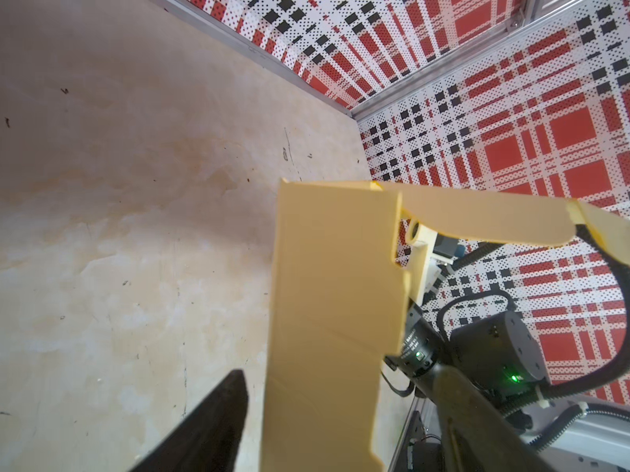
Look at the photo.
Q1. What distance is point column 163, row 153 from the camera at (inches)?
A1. Somewhere near 11.4 in.

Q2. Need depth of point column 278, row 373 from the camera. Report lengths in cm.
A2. 7.9 cm from the camera.

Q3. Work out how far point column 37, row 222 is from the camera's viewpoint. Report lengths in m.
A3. Looks like 0.207 m.

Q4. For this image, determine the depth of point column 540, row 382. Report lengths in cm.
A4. 21.7 cm from the camera.

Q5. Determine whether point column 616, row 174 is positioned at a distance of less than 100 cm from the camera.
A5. Yes

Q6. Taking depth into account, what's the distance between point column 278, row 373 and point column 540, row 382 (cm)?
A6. ~26.5 cm

